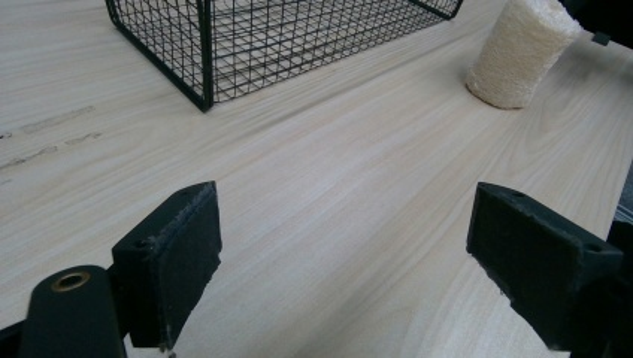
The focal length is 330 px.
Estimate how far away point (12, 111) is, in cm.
20.2
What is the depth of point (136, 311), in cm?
6.4
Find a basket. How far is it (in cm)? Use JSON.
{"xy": [315, 33], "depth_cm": 33.3}
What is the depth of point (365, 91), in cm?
28.1
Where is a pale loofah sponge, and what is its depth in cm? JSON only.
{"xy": [535, 32], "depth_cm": 25.4}
